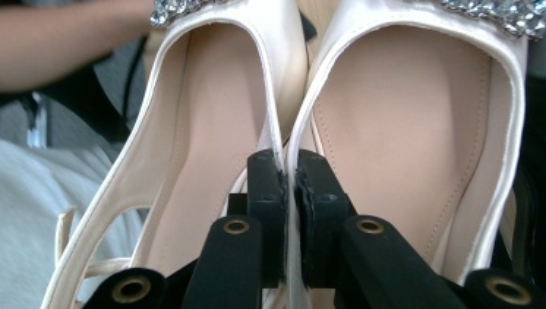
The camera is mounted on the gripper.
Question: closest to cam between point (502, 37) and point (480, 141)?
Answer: point (502, 37)

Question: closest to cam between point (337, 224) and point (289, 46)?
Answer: point (337, 224)

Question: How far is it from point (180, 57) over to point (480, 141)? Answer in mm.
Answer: around 137 millimeters

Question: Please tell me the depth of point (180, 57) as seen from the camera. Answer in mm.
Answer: around 156 millimeters

